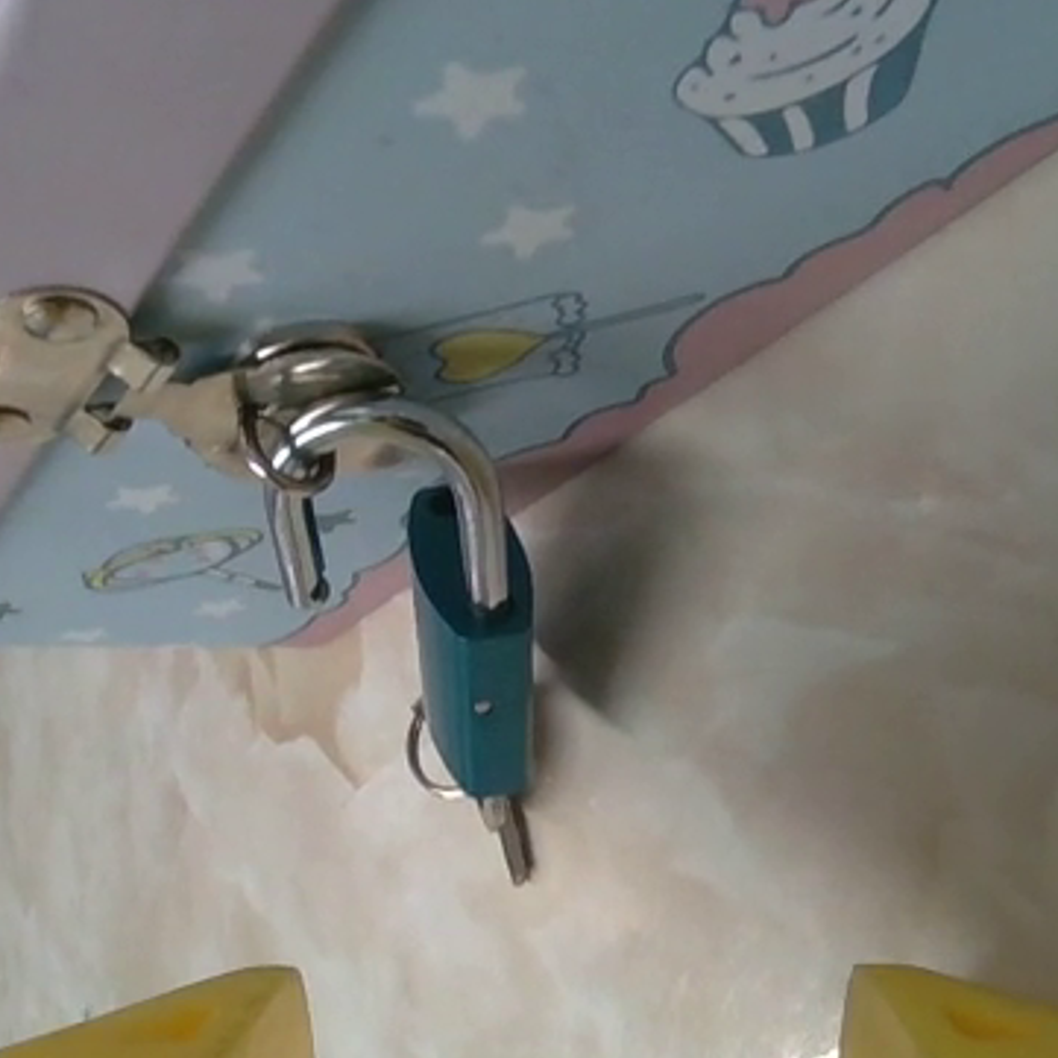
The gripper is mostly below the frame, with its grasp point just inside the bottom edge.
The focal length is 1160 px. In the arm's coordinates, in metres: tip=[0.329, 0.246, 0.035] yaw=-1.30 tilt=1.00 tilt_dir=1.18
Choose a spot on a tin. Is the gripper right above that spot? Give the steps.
Tin: pixel (517, 51)
Spot straight below the gripper: (786, 975)
Gap right in the image ~ 0.019 m, after correcting for the viewing angle (in raw pixels, the point is left of the landing spot)
Gap up in the image ~ 0.066 m
Image right, in the arm's axes = (cos(yaw), sin(yaw)) = (cos(-1.30), sin(-1.30)) = (0.267, -0.964)
Image up, in the arm's axes = (-sin(yaw), cos(yaw)) = (0.964, 0.267)
Move = gap right * image right + gap up * image up = 0.019 * (0.267, -0.964) + 0.066 * (0.964, 0.267) = (0.069, -0.001) m
Goal = tip + move = (0.329, 0.246) + (0.069, -0.001) = (0.398, 0.245) m
Distance to move = sqrt(0.069**2 + (-0.001)**2) = 0.069 m
Lined up (within 0.02 m)? 0.069 >= 0.02, so no
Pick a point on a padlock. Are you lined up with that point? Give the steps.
Padlock: pixel (476, 660)
Spot straight below the gripper: (786, 975)
Gap right in the image ~ -0.019 m
Gap up in the image ~ 0.030 m
Image right, in the arm's axes = (cos(yaw), sin(yaw)) = (cos(-1.30), sin(-1.30)) = (0.267, -0.964)
Image up, in the arm's axes = (-sin(yaw), cos(yaw)) = (0.964, 0.267)
Move = gap right * image right + gap up * image up = -0.019 * (0.267, -0.964) + 0.030 * (0.964, 0.267) = (0.024, 0.026) m
Goal = tip + move = (0.329, 0.246) + (0.024, 0.026) = (0.353, 0.272) m
Distance to move = sqrt(0.024**2 + 0.026**2) = 0.035 m
Lined up (within 0.02 m)? 0.035 >= 0.02, so no
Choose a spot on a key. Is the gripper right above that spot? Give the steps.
Key: pixel (508, 830)
Spot straight below the gripper: (786, 975)
Gap right in the image ~ -0.039 m
Gap up in the image ~ 0.011 m
Image right, in the arm's axes = (cos(yaw), sin(yaw)) = (cos(-1.30), sin(-1.30)) = (0.267, -0.964)
Image up, in the arm's axes = (-sin(yaw), cos(yaw)) = (0.964, 0.267)
Move = gap right * image right + gap up * image up = -0.039 * (0.267, -0.964) + 0.011 * (0.964, 0.267) = (0.000, 0.041) m
Goal = tip + move = (0.329, 0.246) + (0.000, 0.041) = (0.329, 0.287) m
Distance to move = sqrt(0.000**2 + 0.041**2) = 0.041 m
Lined up (within 0.02 m)? 0.041 >= 0.02, so no
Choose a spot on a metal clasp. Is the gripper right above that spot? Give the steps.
Metal clasp: pixel (30, 367)
Spot straight below the gripper: (786, 975)
Gap right in the image ~ -0.016 m
Gap up in the image ~ 0.051 m
Image right, in the arm's axes = (cos(yaw), sin(yaw)) = (cos(-1.30), sin(-1.30)) = (0.267, -0.964)
Image up, in the arm's axes = (-sin(yaw), cos(yaw)) = (0.964, 0.267)
Move = gap right * image right + gap up * image up = -0.016 * (0.267, -0.964) + 0.051 * (0.964, 0.267) = (0.045, 0.029) m
Goal = tip + move = (0.329, 0.246) + (0.045, 0.029) = (0.374, 0.275) m
Distance to move = sqrt(0.045**2 + 0.029**2) = 0.054 m
Lined up (within 0.02 m)? 0.054 >= 0.02, so no
